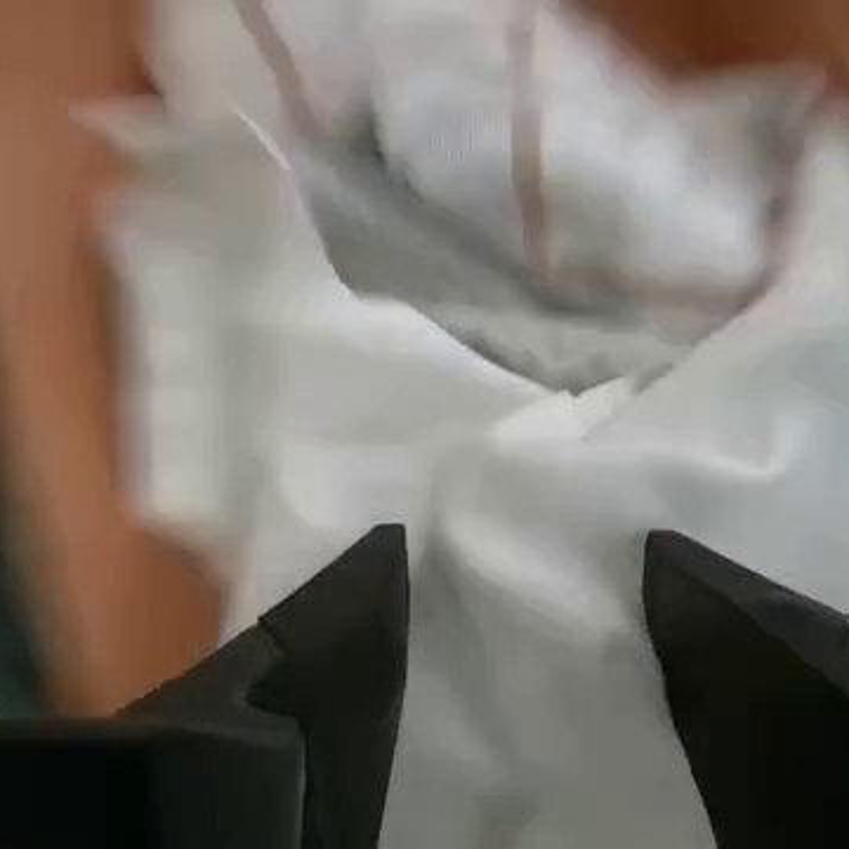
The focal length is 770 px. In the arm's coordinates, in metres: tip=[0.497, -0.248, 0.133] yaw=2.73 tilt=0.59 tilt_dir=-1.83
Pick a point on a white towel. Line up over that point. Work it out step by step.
White towel: at (522, 555)
Going straight down, the gripper lands at: (530, 558)
Gap right in the image ≈ -0.001 m
Gap up in the image ≈ 0.001 m
Image right, in the arm's axes = (cos(yaw), sin(yaw)) = (cos(2.73), sin(2.73)) = (-0.916, 0.400)
Image up, in the arm's axes = (-sin(yaw), cos(yaw)) = (-0.400, -0.916)
Move = gap right × image right + gap up × image up = -0.001 × (-0.916, 0.400) + 0.001 × (-0.400, -0.916) = (0.001, -0.001) m
Goal = tip + move = (0.497, -0.248) + (0.001, -0.001) = (0.498, -0.249) m
Length of the move = √(0.001² + (-0.001)²) = 0.001 m
Already lined up (within 0.02 m)? 0.001 < 0.02, so yes
